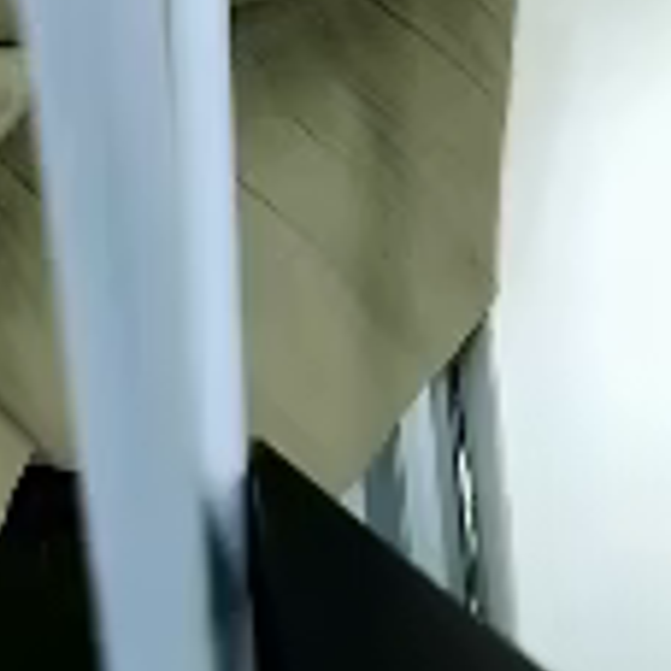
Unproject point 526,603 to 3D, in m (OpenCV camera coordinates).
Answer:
(0.039, 0.055, 0.301)

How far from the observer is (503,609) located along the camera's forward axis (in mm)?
300

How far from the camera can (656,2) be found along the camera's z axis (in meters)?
0.307

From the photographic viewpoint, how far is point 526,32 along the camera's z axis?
29.7 centimetres

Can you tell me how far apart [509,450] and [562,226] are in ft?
0.157

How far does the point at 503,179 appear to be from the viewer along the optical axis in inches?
11.64

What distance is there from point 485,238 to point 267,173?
0.048 metres

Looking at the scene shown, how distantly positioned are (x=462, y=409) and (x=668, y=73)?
0.278 feet

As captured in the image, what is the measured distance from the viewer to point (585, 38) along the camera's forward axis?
30.2 cm

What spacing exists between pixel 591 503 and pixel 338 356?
0.219 feet

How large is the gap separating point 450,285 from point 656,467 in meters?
0.063

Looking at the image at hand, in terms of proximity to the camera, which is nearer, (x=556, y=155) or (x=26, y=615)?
(x=26, y=615)

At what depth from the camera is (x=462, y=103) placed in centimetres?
28.6

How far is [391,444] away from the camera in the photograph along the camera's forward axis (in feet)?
0.970

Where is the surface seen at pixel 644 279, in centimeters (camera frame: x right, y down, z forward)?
(6.5, -1.2, 30.9)

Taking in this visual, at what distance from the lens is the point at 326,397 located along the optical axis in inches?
10.94

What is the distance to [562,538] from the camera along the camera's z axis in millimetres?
303

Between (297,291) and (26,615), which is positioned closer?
(26,615)

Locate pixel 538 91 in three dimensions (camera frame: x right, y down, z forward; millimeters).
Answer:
(42, -51, 298)

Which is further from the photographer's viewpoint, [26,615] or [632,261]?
[632,261]

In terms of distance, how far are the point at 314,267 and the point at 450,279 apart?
0.096ft
